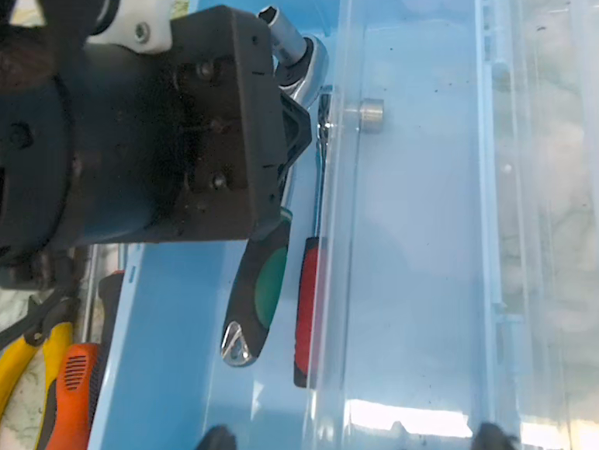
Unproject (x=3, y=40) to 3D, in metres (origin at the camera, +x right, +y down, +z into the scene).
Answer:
(-0.051, -0.031, 0.093)

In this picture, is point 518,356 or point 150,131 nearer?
point 150,131

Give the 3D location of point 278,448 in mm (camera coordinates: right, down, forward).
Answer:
(-7, 98, 265)

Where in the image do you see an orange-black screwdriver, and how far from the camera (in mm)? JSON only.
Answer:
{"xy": [58, 445], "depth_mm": 279}

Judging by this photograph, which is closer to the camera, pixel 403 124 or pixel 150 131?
pixel 150 131

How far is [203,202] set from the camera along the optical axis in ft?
0.544

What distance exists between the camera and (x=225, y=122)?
6.14 inches

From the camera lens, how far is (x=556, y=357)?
23.5cm

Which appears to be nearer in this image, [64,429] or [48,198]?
[48,198]

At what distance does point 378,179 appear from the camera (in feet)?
0.941

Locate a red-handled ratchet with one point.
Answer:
(309, 300)

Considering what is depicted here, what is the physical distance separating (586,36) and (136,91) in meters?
0.247

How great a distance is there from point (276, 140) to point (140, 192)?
44mm

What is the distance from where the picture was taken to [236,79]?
15.1 centimetres

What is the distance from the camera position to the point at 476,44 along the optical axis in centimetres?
21.2

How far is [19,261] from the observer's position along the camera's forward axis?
0.450 feet

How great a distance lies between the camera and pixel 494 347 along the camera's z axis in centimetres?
18.0

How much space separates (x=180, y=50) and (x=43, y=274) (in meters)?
0.071

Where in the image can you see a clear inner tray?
(410, 228)

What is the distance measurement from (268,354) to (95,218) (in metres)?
0.154

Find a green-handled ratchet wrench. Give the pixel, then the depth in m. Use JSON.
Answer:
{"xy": [256, 292], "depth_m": 0.242}
